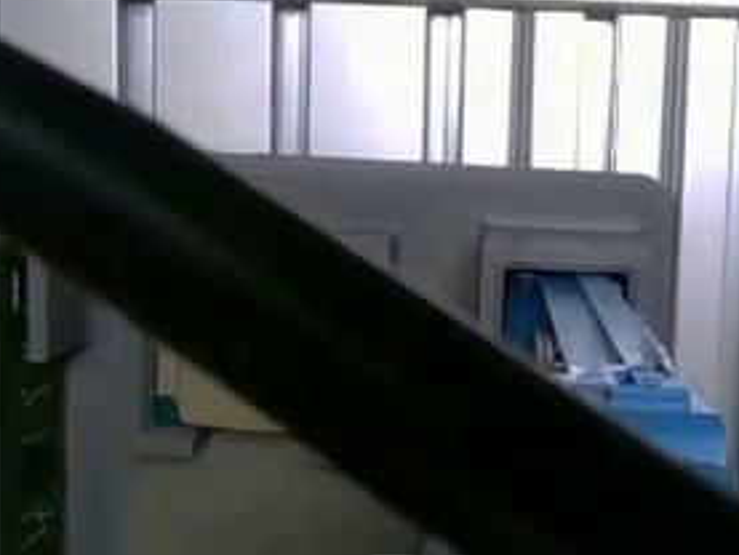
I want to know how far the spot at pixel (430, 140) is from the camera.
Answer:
approximately 27.1 cm
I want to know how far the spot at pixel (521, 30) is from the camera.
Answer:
approximately 26.5 cm
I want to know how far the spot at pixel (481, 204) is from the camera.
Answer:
approximately 26.4 cm
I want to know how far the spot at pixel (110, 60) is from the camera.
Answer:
approximately 28.0 cm
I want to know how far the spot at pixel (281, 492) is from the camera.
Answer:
approximately 28.4 cm
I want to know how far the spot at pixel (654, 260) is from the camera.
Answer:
approximately 26.1 cm
